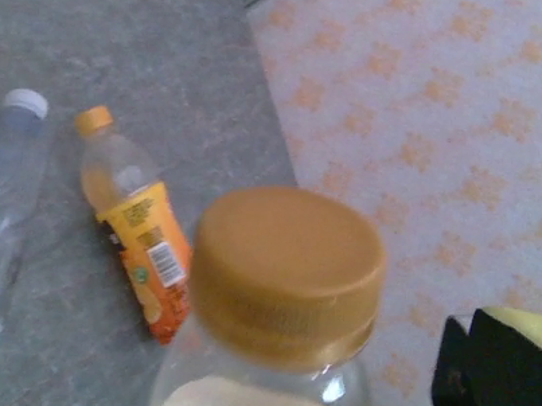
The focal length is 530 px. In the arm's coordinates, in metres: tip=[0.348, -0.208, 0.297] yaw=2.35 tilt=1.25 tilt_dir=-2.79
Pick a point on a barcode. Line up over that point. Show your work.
Barcode: at (164, 254)
Spot straight below the gripper: left of the picture
Gap right in the picture ≈ 0.216 m
Gap up in the picture ≈ 0.138 m
Picture right, in the arm's axes = (cos(yaw), sin(yaw)) = (cos(2.35), sin(2.35)) = (-0.703, 0.711)
Picture up, in the arm's axes = (-sin(yaw), cos(yaw)) = (-0.711, -0.703)
Move = gap right × picture right + gap up × picture up = 0.216 × (-0.703, 0.711) + 0.138 × (-0.711, -0.703) = (-0.250, 0.057) m
New position = tip + move = (0.348, -0.208) + (-0.250, 0.057) = (0.098, -0.151) m
Length of the move = √((-0.250)² + 0.057²) = 0.256 m
Lined up before moving (within 0.02 m)? 0.256 ≥ 0.02, so no
